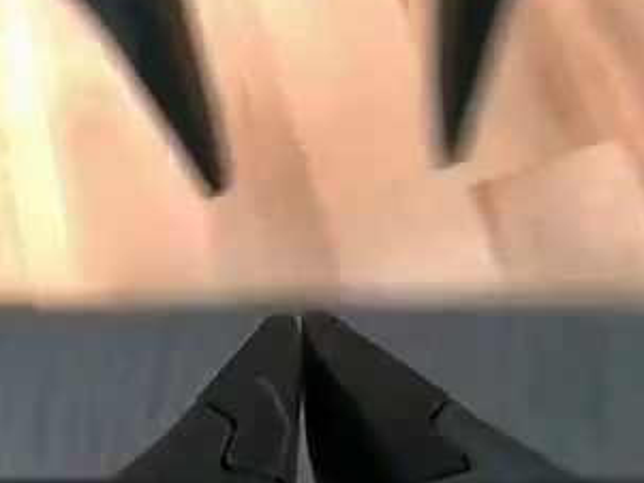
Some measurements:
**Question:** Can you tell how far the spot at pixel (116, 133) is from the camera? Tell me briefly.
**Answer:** 22.0 cm from the camera.

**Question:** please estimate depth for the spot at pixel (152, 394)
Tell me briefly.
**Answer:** About 20.2 cm.

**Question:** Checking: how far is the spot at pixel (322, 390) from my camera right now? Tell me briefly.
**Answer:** 8.8 cm from the camera.

